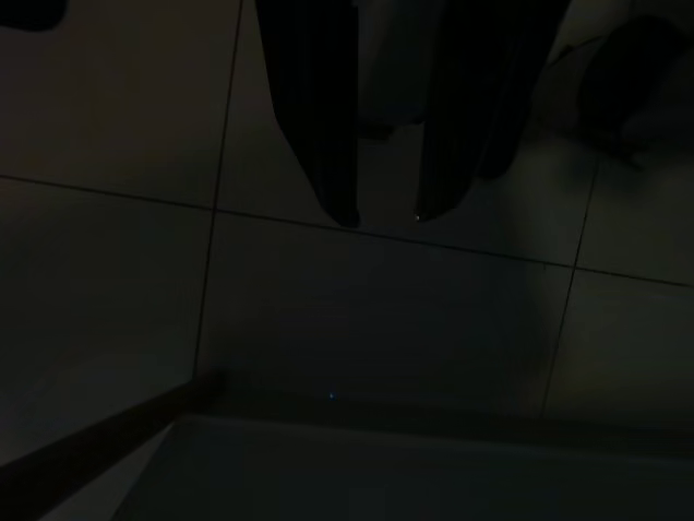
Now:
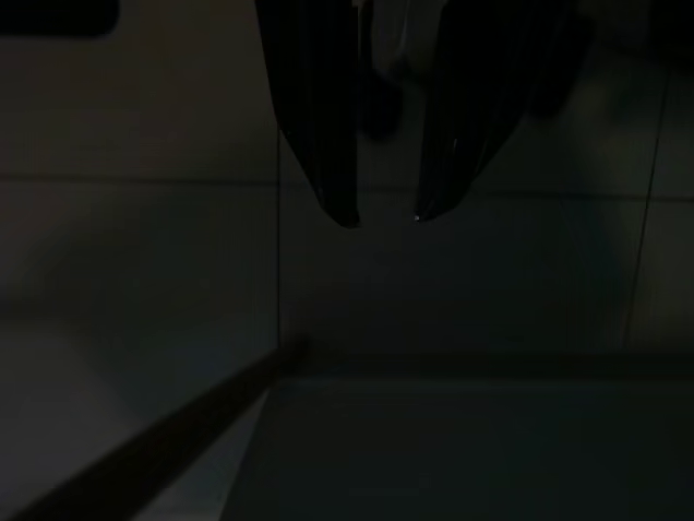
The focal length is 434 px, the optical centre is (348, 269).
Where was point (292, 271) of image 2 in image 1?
[218, 300]
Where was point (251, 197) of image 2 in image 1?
[183, 218]
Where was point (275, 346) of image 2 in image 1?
[190, 378]
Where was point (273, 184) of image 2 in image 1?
[208, 208]
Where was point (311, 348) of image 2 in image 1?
[229, 384]
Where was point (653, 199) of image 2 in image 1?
[579, 268]
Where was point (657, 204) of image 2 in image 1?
[582, 273]
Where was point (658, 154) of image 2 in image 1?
[586, 226]
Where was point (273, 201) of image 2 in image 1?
[206, 226]
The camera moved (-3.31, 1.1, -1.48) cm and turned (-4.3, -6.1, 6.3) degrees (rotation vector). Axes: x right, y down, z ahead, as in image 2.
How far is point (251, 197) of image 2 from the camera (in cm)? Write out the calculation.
In image 1: (183, 218)
Lens distortion: small
With the camera's turn undone = (183, 218) rotated by (4.3, 6.1, -6.3) degrees = (226, 203)
Shift in x = 226 - 251 = -25 px
Pixels from centre = 226 - 348 = -122 px
Depth = (focal length * move right - pixels from centre * move ahead) / shift = (434 * (-3.31) - (-122) * (-1.48)) / (-25) = (-1436.54 - 180.56) / (-25) = -1617.1 / (-25) = 64.7 cm
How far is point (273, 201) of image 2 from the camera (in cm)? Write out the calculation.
In image 1: (206, 226)
Lens distortion: small
With the camera's turn undone = (206, 226) rotated by (4.3, 6.1, -6.3) degrees = (249, 208)
Shift in x = 249 - 273 = -24 px
Pixels from centre = 249 - 348 = -99 px
Depth = (focal length * move right - pixels from centre * move ahead) / shift = (434 * (-3.31) - (-99) * (-1.48)) / (-24) = (-1436.54 - 146.52) / (-24) = -1583.06 / (-24) = 66.0 cm
